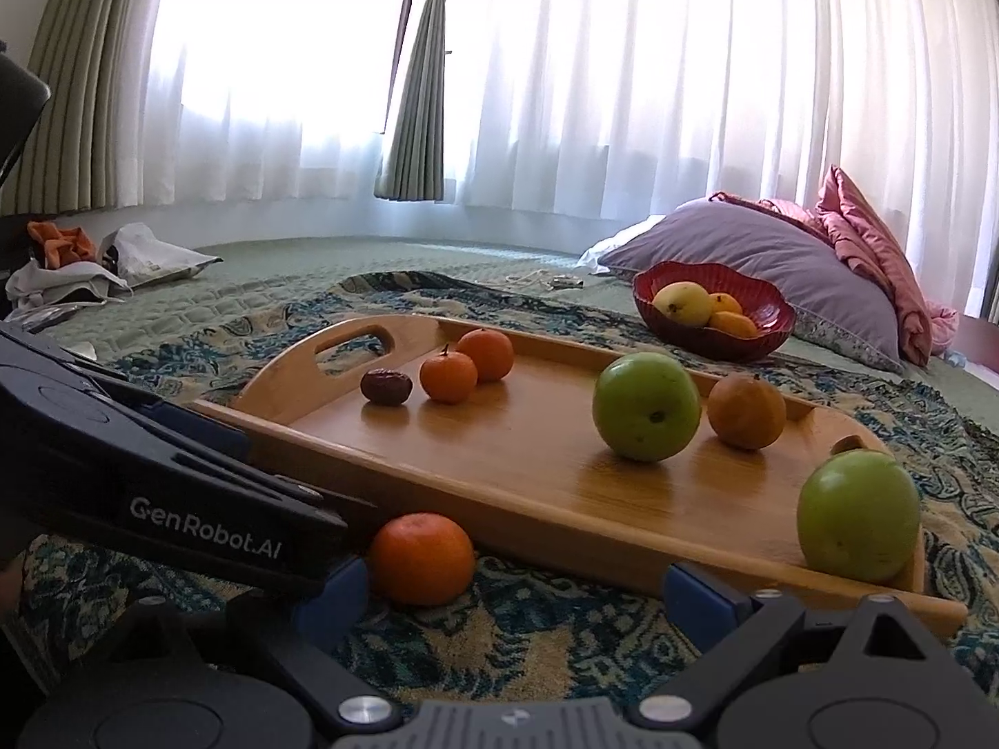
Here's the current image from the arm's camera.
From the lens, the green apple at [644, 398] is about 9.6 inches away.
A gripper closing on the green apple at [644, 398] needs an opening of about 2.2 inches.
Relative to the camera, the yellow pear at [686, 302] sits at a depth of 22.4 inches.
